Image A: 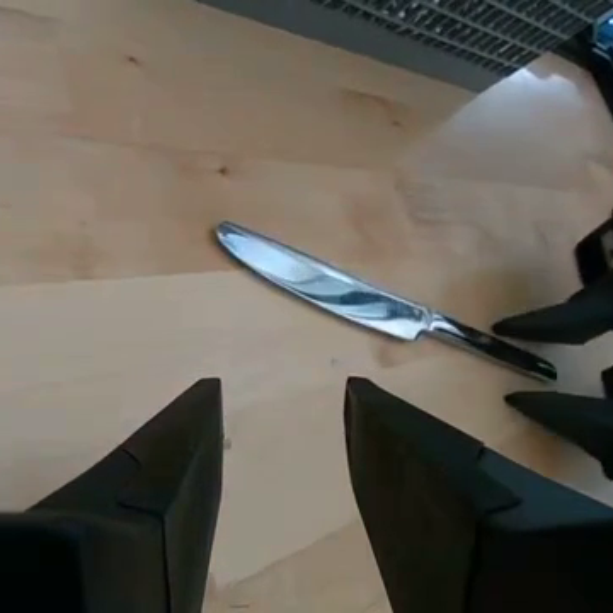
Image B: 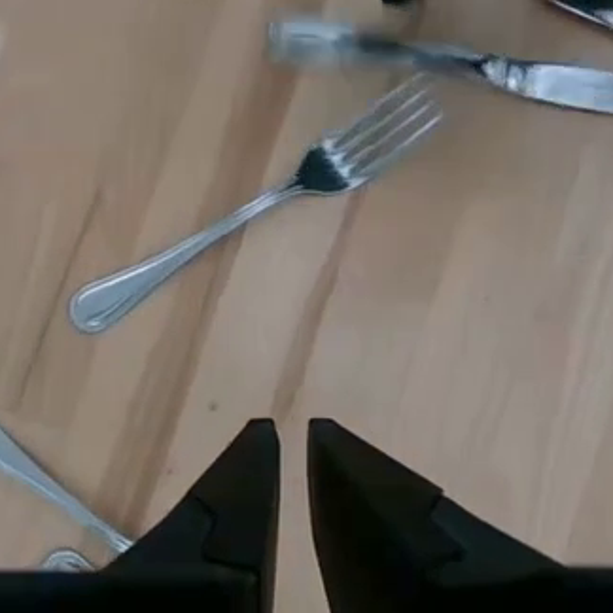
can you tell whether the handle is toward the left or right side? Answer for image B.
left
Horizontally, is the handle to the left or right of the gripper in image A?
right
